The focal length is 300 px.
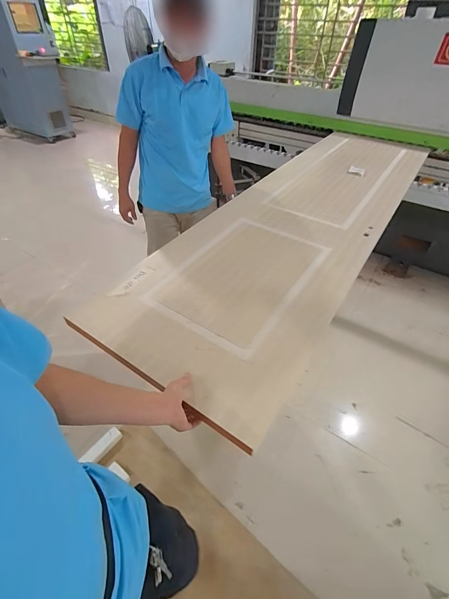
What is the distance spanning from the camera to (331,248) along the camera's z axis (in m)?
1.063

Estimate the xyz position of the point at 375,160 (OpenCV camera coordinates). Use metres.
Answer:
(0.856, -0.792, 1.686)

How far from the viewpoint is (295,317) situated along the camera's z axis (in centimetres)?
82.5

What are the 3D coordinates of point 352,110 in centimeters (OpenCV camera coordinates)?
(83.8, -124.2, 195.0)

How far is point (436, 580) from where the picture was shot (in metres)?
1.068

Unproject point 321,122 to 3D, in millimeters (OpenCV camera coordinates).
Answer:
(685, -1252, 2098)

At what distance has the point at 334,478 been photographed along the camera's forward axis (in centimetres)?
133.8

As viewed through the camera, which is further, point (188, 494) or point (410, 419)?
point (410, 419)

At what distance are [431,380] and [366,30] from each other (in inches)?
80.48

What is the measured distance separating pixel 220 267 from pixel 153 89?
32.07 inches

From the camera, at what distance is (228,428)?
2.035ft

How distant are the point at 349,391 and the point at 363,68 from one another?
1930mm

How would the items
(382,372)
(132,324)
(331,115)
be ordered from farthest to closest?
(331,115), (382,372), (132,324)

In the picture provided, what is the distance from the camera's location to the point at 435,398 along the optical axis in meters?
1.556

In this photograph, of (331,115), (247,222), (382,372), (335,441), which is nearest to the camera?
(247,222)

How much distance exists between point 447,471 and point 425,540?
32.4cm

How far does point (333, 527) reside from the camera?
47.21 inches

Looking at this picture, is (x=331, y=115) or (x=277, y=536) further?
(x=331, y=115)

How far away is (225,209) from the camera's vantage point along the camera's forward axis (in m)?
1.272

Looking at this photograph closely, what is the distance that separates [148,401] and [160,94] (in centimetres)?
123.7

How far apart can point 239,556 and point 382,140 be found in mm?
2348

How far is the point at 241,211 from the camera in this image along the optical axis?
4.127 ft

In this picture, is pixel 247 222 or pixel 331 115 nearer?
pixel 247 222
